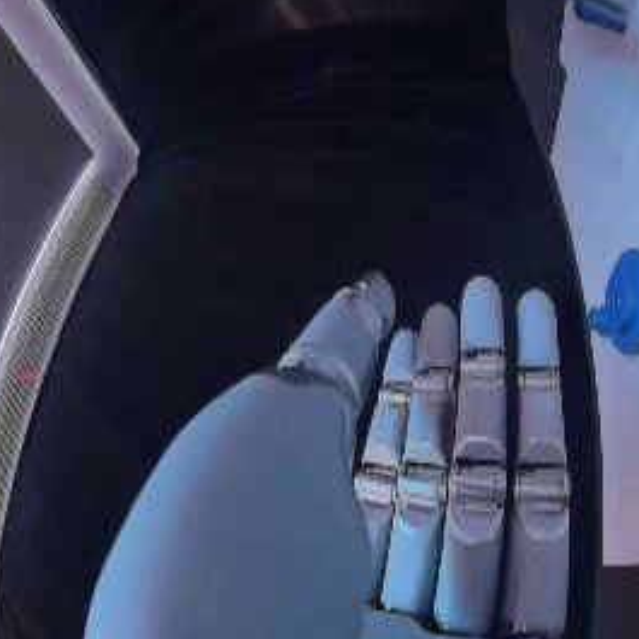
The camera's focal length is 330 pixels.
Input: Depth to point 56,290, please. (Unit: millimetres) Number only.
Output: 1109
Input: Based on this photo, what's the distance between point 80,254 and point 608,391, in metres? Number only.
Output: 1.622
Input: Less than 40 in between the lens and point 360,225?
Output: yes
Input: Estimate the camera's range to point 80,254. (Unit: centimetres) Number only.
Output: 119.6
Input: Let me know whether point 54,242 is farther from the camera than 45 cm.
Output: yes
